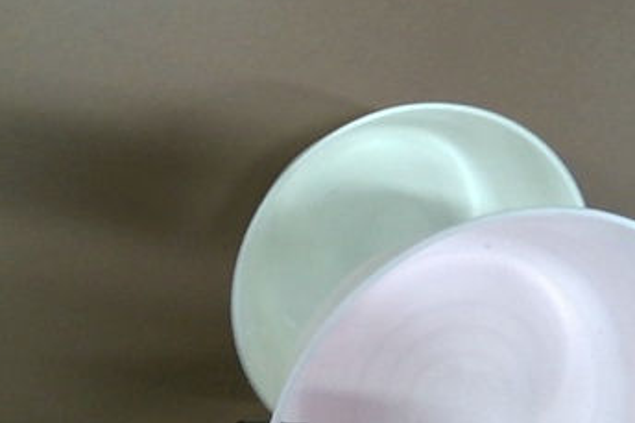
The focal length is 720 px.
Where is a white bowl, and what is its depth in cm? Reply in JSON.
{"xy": [407, 172], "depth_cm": 25.7}
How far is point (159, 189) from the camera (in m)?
0.24
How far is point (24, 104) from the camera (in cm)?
22.8
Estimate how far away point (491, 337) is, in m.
0.20
